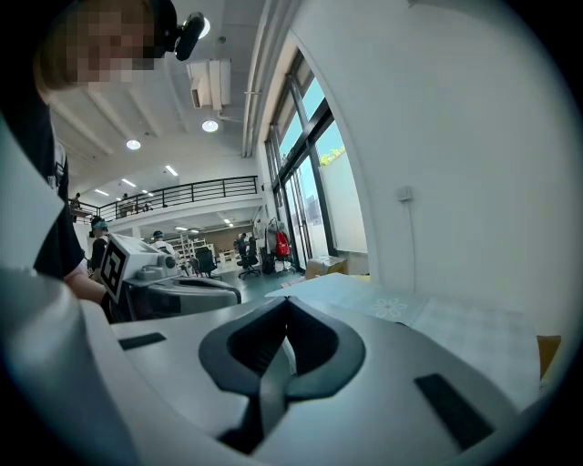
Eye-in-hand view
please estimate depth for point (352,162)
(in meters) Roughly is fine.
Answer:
About 1.04 meters.
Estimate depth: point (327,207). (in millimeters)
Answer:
It's 2138 millimeters away.
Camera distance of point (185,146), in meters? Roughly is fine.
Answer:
I'd estimate 4.30 meters.
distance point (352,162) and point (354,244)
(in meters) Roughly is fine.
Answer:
1.08 meters
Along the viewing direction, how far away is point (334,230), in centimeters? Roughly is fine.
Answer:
Point (334,230) sits about 209 centimeters away.
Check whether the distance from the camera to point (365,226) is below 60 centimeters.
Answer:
No.
